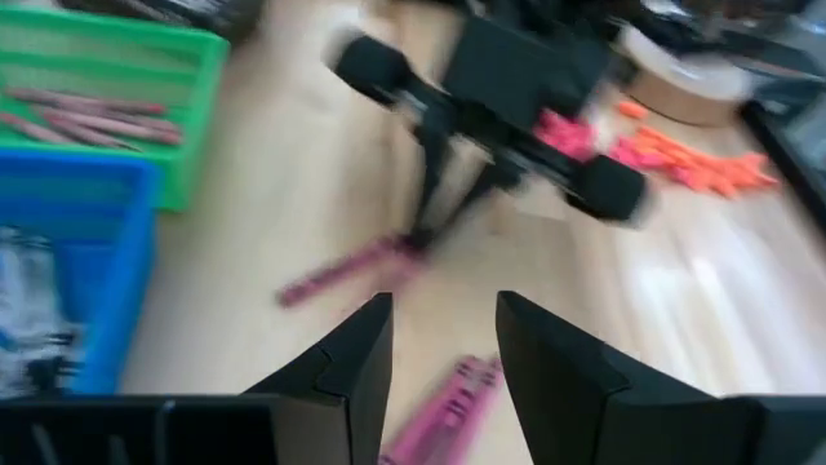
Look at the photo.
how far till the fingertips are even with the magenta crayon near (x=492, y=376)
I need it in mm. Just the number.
90
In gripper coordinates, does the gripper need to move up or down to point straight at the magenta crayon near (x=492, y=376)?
down
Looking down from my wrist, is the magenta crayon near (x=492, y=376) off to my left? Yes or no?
no
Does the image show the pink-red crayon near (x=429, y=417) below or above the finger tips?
below
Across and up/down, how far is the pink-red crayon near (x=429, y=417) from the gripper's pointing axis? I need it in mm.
2 to the left, 99 down
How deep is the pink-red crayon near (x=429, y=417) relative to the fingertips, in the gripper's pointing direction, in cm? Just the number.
6.4
